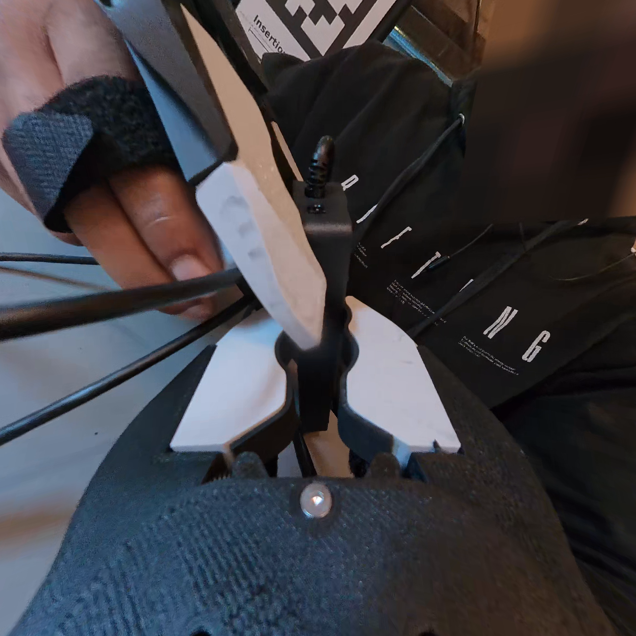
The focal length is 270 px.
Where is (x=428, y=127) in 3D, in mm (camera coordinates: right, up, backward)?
(115, 198, -277)

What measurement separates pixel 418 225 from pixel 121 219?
0.248 metres

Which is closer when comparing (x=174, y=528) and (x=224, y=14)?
(x=174, y=528)

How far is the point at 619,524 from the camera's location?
18.4cm

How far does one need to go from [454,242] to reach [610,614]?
0.269m

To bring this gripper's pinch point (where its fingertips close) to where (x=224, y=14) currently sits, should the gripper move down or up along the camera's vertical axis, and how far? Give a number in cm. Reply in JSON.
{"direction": "up", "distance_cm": 8.8}

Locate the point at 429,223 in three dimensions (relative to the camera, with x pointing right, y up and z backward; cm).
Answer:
(10.8, 9.2, -25.9)

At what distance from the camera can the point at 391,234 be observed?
26.6 cm

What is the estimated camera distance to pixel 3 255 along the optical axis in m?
0.140

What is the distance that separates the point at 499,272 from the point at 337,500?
0.857 feet

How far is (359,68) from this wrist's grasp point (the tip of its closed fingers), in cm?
29.5

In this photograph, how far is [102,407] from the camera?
13.1 centimetres

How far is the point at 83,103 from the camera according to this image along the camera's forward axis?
0.064m

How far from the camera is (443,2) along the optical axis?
3153 millimetres

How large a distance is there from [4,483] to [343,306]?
0.140 metres

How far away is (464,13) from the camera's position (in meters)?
3.151

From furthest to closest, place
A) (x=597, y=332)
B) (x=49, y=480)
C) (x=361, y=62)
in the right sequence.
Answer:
(x=361, y=62)
(x=597, y=332)
(x=49, y=480)

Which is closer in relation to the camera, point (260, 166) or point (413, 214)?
point (260, 166)

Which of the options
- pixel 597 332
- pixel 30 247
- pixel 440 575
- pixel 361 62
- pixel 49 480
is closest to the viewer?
pixel 440 575

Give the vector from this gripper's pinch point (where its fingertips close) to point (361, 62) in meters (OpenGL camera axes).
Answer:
(0.046, 0.262, -0.139)

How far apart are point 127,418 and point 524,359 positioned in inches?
12.11

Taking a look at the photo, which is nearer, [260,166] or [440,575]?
[440,575]

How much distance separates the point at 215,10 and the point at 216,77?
0.032 metres

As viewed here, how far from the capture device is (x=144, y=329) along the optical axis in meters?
0.173

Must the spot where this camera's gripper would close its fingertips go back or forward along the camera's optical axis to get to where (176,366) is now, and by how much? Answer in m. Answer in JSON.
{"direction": "forward", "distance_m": 0.028}

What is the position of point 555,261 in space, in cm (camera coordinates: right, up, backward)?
(21.7, 5.2, -24.4)

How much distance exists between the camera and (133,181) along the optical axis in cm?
7.2
